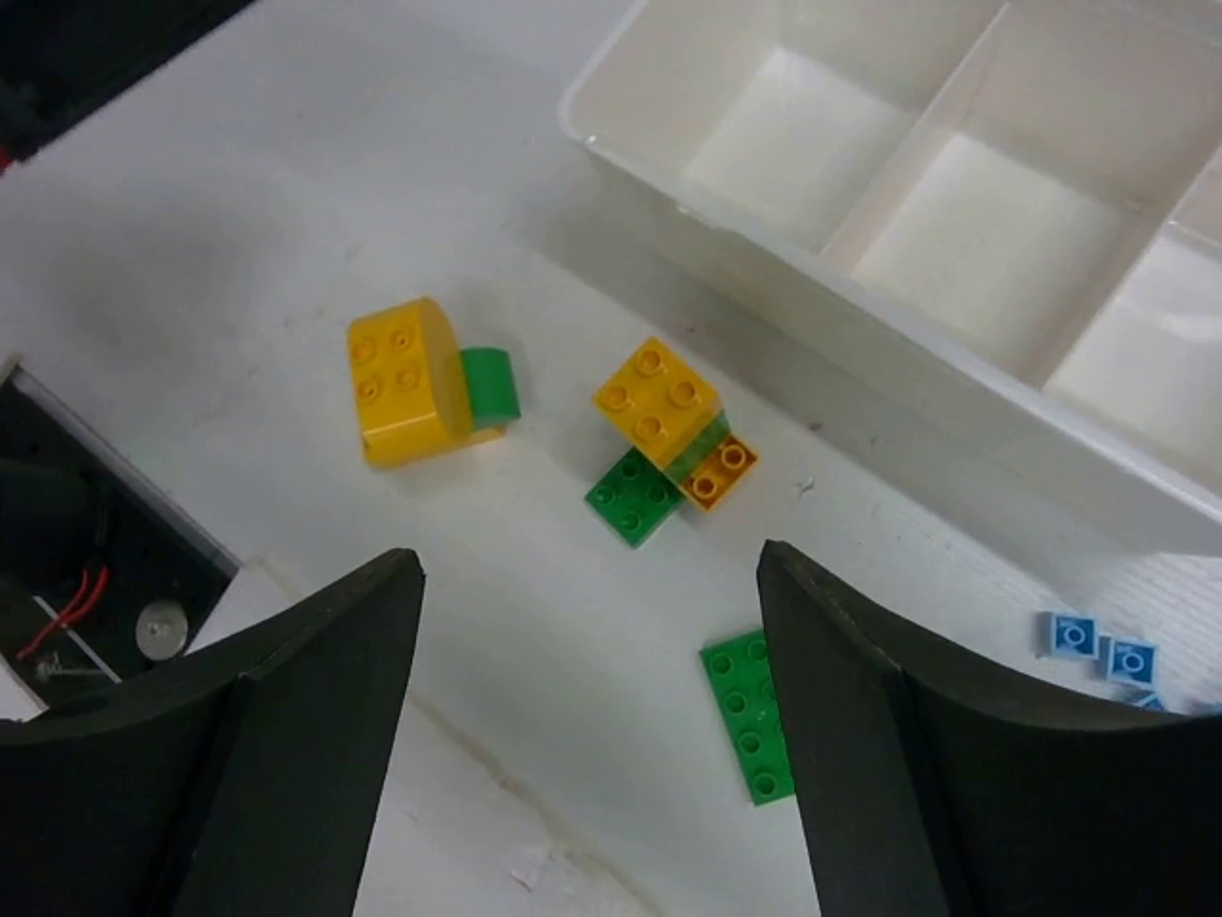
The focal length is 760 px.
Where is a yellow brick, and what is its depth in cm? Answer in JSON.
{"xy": [655, 400], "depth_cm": 25.1}
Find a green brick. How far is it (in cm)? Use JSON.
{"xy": [736, 667], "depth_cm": 30.2}
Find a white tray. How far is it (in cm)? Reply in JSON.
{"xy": [978, 182], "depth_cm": 32.0}
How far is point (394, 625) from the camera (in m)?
0.14
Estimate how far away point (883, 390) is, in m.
0.31
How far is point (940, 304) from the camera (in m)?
0.32
